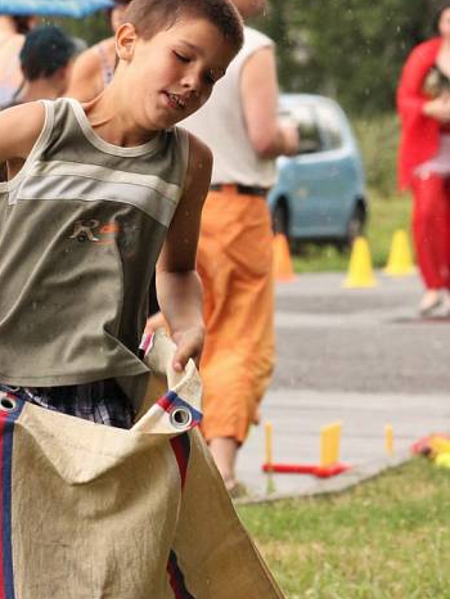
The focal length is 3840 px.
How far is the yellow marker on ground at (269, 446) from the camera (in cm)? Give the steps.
Endpoints: (268, 422), (268, 465)
Actual size ≈ 19.8 cm
Apparent size = 465 - 422 = 43 px
Distance = focal length × actual size / apparent size = 3840 × 19.8 / 43 = 1768.2 cm
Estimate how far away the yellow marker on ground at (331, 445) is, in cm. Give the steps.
Endpoints: (331, 423), (329, 467)
Actual size ≈ 20.4 cm
Apparent size = √((331 - 329)² + (467 - 423)²) = 44 px
Distance = focal length × actual size / apparent size = 3840 × 20.4 / 44 = 1780.4 cm
